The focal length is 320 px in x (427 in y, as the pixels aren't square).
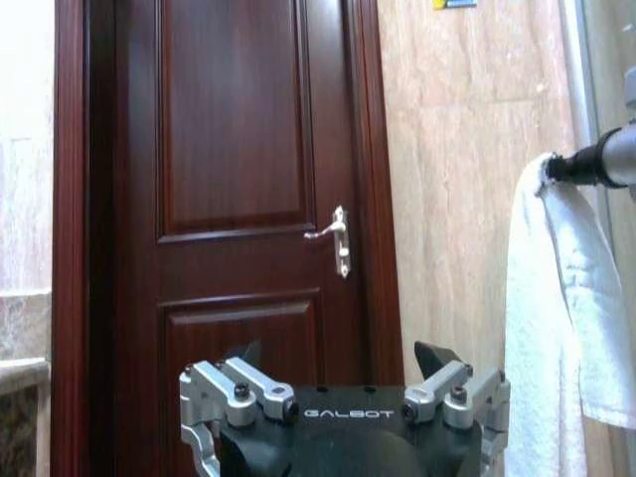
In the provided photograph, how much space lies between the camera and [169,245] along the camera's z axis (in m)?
0.893

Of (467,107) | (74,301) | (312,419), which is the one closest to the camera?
(312,419)

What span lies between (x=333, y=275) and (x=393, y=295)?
18.4 cm

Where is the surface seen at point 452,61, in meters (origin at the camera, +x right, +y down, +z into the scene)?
(0.345, -0.364, 0.867)

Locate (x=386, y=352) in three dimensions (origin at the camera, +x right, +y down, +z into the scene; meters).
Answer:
(0.147, 0.198, 0.772)

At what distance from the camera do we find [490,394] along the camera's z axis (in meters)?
0.141

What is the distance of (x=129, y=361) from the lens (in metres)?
0.859

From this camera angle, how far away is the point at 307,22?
3.176 ft

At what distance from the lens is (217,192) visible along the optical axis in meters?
0.913

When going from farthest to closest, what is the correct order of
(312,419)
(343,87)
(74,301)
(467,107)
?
(343,87) → (467,107) → (74,301) → (312,419)

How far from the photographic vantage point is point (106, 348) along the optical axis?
0.823 metres

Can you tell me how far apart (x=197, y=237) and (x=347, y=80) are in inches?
21.38

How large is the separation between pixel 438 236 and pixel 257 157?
522 millimetres

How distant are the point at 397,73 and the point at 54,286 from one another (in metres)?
0.939

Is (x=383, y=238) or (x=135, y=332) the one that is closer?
(x=383, y=238)

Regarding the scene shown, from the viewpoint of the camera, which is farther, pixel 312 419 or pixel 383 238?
pixel 383 238

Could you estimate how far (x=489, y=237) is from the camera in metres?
0.821

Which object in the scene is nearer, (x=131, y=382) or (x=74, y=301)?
(x=74, y=301)

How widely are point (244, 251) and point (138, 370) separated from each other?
367 millimetres

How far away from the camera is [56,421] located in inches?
28.50

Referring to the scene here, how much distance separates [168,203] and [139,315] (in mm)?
243

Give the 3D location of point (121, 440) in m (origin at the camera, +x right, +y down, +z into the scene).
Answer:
(-0.532, 0.391, 0.837)

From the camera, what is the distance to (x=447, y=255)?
0.814 m
